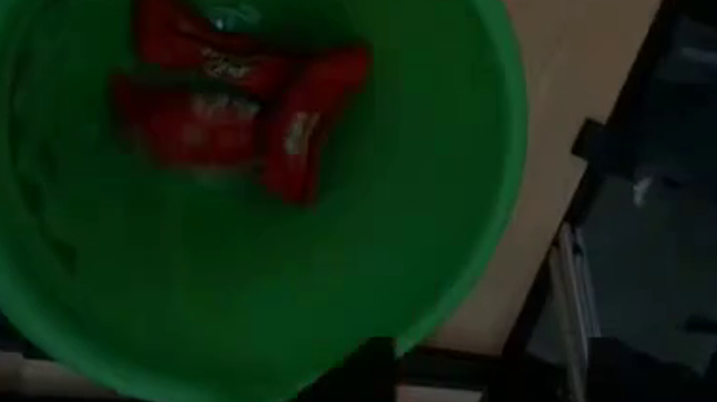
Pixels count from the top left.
<question>Need the closer of the spot at x=130, y=216 and the spot at x=296, y=349 to the camera.</question>
<answer>The spot at x=296, y=349</answer>
<question>depth from camera for the spot at x=338, y=195
Measure in millimetres.</question>
<answer>Around 285 mm</answer>
<question>is the spot at x=410, y=82 nearer to camera compared to the spot at x=27, y=178
(Y/N)</question>
<answer>N</answer>
<question>Need depth of the spot at x=483, y=42 from the camera. Measure in millimetres.</question>
<answer>Around 202 mm</answer>
<question>does the spot at x=370, y=345 sit further than 200 mm away from the lens
(Y/N)</question>
<answer>N</answer>
<question>Not the pixel distance, the real one: how far is the spot at x=338, y=195 from the spot at x=296, y=349? Measure in millimetres.</question>
<answer>Around 89 mm</answer>
<question>Not the pixel distance, the real one: how far is the spot at x=410, y=82 from the spot at x=130, y=216? Measure in millimetres.</question>
<answer>Around 122 mm</answer>
